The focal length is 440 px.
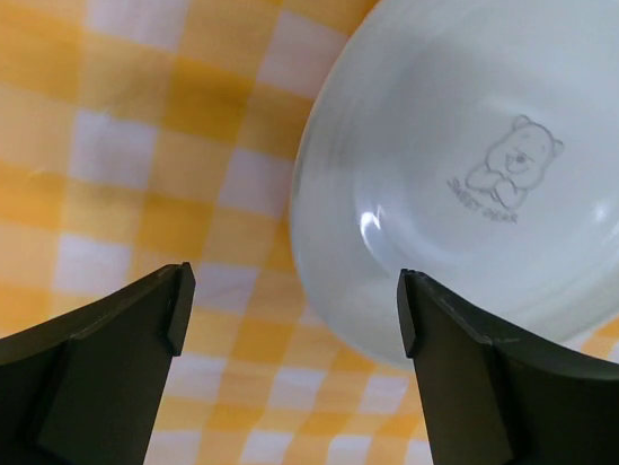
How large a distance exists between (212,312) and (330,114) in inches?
3.93

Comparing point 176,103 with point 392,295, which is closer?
point 176,103

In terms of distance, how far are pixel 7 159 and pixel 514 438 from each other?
0.162 meters

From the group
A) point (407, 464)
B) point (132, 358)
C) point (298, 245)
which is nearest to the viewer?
point (132, 358)

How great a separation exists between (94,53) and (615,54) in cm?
18.5

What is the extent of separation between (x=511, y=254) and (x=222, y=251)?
13.6 cm

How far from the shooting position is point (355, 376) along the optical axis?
0.234 meters

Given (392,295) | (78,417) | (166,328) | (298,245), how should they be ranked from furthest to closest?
(392,295) → (298,245) → (166,328) → (78,417)

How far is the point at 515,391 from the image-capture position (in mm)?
70

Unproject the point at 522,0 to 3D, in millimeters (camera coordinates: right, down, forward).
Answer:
(73, -79, 149)

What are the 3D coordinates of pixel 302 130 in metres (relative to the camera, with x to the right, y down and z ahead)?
(-0.002, -0.037, 0.160)

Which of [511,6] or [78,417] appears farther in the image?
[511,6]

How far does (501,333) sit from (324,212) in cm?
9.7

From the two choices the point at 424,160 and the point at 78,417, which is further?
the point at 424,160

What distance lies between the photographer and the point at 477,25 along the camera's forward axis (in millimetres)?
150

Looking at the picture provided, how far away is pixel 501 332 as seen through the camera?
92 mm

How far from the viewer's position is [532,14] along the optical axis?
152mm

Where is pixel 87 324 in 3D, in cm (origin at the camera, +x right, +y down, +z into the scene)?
(-4.7, 2.0, 9.4)

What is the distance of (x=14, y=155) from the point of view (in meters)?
0.144

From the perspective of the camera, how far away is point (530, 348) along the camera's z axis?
0.082 metres

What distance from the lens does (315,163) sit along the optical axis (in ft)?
0.535

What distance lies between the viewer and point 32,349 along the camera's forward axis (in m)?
0.079

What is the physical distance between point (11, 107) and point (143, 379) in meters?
0.094
